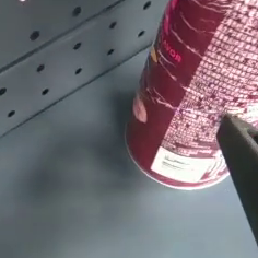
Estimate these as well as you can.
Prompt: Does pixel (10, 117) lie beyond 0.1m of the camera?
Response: yes

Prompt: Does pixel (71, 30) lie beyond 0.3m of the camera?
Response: no

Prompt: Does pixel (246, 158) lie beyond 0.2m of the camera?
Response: no

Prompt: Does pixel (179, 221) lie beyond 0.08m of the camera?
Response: yes

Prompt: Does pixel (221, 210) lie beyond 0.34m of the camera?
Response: no

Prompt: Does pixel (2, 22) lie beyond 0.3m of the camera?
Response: no

